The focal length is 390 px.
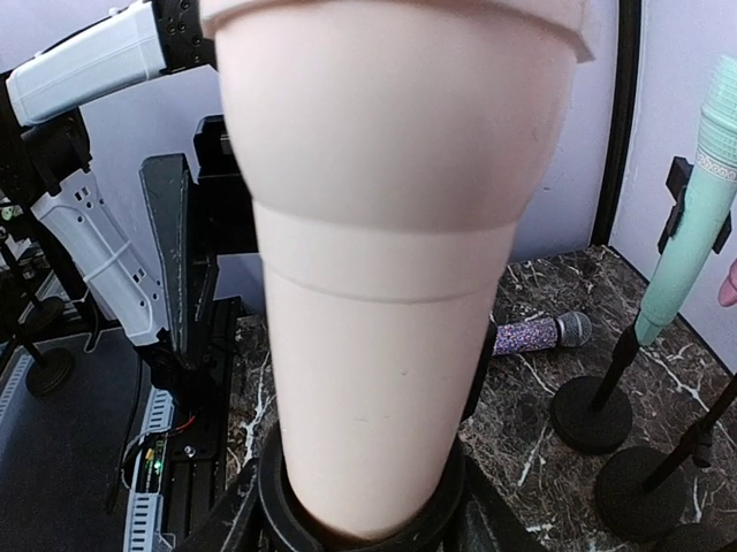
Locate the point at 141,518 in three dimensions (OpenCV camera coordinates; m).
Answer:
(-0.253, 0.282, 0.354)

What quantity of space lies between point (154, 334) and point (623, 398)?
1.803 ft

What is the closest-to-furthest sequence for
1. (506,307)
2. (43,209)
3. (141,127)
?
(43,209)
(141,127)
(506,307)

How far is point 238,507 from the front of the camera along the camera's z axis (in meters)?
0.072

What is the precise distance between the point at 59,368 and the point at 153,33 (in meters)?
0.611

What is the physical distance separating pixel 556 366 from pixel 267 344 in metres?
0.413

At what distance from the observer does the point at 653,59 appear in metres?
0.452

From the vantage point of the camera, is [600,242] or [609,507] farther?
[600,242]

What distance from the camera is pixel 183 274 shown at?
0.127 meters

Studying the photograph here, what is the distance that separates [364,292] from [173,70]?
0.235 m

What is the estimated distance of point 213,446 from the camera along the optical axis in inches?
16.88

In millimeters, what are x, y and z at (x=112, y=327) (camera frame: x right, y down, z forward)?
(-458, 94, 636)

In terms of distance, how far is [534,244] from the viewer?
0.705 metres

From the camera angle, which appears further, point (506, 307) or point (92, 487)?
point (506, 307)

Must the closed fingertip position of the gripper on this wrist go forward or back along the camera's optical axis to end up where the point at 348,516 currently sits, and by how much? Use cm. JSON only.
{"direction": "back", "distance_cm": 3.0}

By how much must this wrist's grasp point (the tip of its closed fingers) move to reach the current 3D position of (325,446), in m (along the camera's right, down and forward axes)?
(-0.005, -0.025, -0.035)

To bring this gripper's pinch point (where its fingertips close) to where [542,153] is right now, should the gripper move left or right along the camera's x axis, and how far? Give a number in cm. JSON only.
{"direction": "right", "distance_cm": 2.3}

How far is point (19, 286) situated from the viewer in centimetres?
70.6

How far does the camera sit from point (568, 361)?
0.477 m

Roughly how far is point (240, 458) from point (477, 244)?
0.462m

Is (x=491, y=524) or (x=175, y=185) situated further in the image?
(x=175, y=185)

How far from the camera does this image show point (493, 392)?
1.512 ft

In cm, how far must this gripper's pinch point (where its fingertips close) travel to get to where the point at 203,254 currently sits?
10.8

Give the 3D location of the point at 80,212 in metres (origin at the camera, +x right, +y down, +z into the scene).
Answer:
(-0.265, -0.062, 0.309)

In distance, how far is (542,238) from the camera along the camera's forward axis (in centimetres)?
70.0

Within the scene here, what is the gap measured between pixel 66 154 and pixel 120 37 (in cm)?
16.2

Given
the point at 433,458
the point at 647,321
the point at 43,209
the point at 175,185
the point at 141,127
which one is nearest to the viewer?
the point at 433,458
